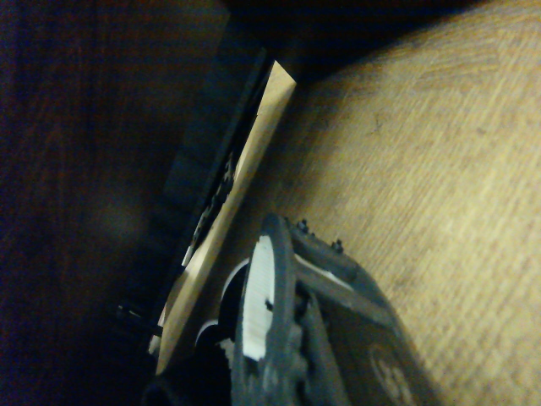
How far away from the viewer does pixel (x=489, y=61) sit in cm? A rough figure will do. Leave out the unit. 8
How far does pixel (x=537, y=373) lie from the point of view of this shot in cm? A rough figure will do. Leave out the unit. 4
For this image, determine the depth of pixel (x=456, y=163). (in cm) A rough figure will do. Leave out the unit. 8
